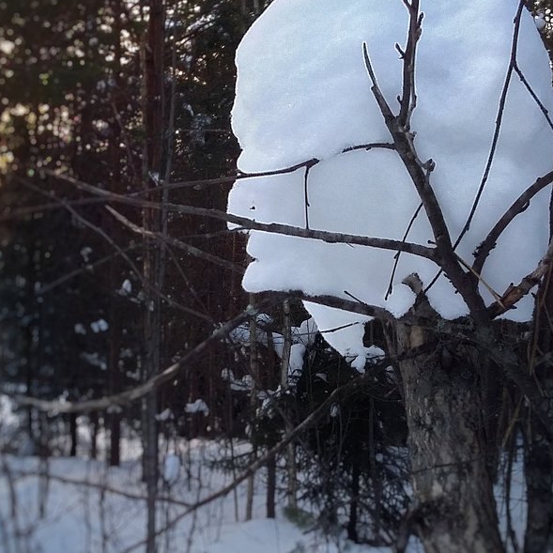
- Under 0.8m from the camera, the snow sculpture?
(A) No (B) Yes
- A
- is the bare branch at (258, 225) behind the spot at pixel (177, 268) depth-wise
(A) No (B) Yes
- A
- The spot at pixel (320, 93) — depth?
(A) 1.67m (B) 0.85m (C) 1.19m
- A
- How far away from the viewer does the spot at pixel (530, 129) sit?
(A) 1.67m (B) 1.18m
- A
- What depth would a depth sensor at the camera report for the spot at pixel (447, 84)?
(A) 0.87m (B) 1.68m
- B
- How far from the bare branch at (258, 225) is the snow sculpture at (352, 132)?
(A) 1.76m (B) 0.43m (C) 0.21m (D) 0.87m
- C
